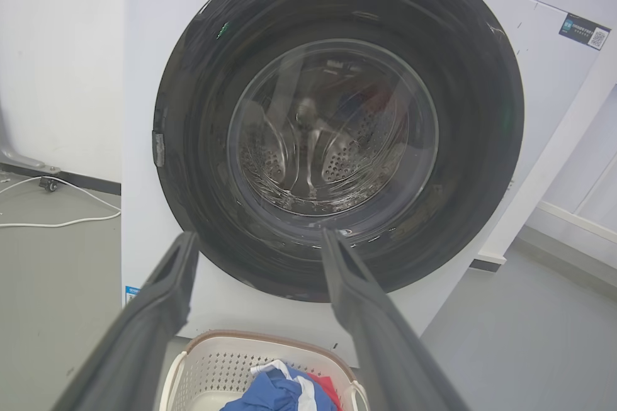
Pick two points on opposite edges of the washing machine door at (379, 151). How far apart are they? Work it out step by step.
True size ≈ 49.1 cm
Edges: (152, 151), (519, 151)
Apparent size = 519 − 152 = 367 px
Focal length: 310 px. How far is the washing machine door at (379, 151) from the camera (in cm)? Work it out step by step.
Distance = focal length × true size ÷ apparent size = 310 × 49.1 ÷ 367 = 41.5 cm
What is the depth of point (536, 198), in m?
1.120
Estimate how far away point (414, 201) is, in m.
0.476
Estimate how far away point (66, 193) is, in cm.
108.9
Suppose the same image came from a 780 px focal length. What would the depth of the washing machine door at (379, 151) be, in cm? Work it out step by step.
Distance = focal length × true size ÷ apparent size = 780 × 49.1 ÷ 367 = 104.4 cm
